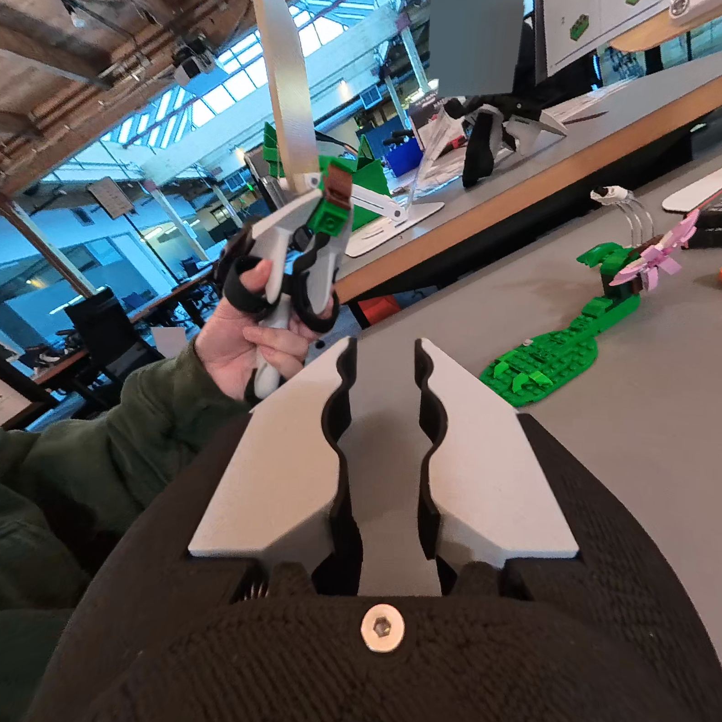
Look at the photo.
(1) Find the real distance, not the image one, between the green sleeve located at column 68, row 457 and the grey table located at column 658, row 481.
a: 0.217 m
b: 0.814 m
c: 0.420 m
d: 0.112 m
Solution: c
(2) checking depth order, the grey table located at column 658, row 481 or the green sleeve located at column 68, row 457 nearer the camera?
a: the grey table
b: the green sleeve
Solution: a
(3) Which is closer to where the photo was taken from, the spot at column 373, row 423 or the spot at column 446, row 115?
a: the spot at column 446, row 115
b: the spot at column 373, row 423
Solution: b
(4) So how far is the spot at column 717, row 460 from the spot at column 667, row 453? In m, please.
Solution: 0.019 m
